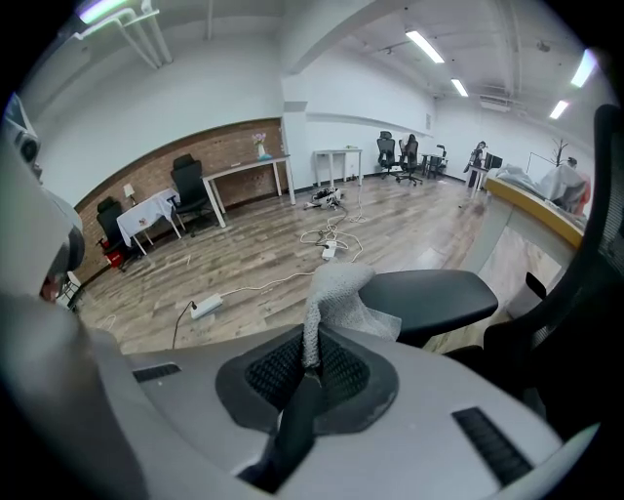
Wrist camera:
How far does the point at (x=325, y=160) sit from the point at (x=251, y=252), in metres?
2.51
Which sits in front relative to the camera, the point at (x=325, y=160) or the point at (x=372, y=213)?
point at (x=372, y=213)
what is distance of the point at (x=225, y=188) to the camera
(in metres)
2.25
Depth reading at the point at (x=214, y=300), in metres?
0.90
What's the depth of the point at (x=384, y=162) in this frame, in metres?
3.20
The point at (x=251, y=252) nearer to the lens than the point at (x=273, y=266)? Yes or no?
no
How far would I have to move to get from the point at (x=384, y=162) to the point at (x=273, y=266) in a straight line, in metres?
3.80
